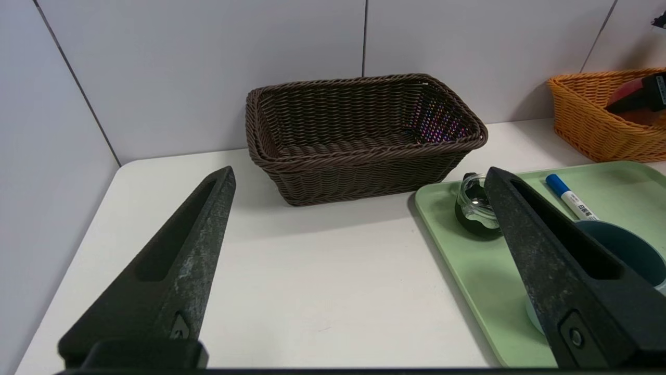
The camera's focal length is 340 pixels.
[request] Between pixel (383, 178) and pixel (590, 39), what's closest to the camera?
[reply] Pixel (383, 178).
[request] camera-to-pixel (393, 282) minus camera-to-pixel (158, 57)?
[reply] -3.5 inches.
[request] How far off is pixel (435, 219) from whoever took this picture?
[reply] 16.8 inches.
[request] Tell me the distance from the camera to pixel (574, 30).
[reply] 21.1 inches.
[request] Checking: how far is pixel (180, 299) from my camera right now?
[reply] 3.0 inches.
